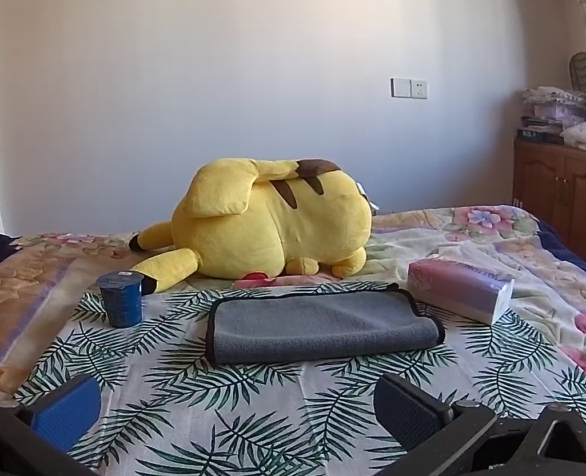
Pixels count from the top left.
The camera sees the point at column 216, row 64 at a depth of 1.63 m.
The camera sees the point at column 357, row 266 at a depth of 0.82 m.
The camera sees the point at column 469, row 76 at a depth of 1.76 m.
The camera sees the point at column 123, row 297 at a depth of 0.54 m.
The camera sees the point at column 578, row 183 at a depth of 1.43 m.
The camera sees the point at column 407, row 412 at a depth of 0.11 m.
